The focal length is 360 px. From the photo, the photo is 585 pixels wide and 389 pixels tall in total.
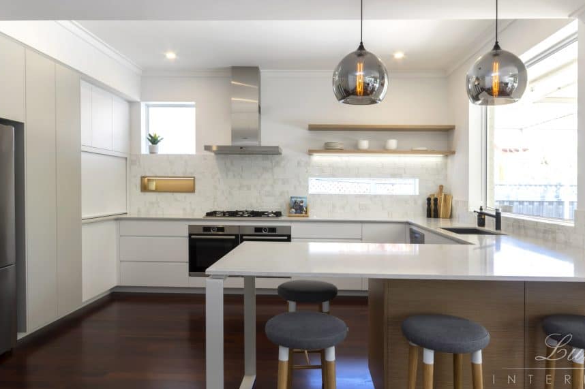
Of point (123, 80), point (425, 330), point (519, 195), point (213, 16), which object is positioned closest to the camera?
point (425, 330)

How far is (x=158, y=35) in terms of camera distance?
3600 mm

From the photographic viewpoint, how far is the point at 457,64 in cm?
407

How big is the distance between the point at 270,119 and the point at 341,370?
314 centimetres

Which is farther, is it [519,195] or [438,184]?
[438,184]

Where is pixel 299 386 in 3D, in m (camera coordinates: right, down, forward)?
(0.05, 1.20, 2.30)

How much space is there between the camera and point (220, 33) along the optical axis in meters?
3.50

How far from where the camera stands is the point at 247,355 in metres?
2.33

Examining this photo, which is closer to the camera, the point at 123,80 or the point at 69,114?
the point at 69,114

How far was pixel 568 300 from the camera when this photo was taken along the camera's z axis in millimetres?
1690

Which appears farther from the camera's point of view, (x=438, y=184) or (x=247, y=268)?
(x=438, y=184)

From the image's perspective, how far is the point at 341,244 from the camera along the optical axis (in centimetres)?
227

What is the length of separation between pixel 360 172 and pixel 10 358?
12.3 feet

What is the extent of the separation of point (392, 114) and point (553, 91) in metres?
2.02

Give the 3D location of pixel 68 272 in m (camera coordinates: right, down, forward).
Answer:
(-2.06, 0.72, 3.50)

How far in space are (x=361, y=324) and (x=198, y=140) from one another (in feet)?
9.89

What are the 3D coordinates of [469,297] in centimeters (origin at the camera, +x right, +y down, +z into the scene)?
(87, 50, 175)

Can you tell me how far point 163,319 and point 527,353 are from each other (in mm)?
2992

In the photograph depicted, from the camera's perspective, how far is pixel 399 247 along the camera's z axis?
2.19m

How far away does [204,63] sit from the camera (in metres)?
4.39

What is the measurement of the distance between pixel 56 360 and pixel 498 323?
293cm

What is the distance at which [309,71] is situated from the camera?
4598 mm

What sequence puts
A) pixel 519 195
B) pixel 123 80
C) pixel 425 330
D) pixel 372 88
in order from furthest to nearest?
pixel 123 80, pixel 519 195, pixel 372 88, pixel 425 330
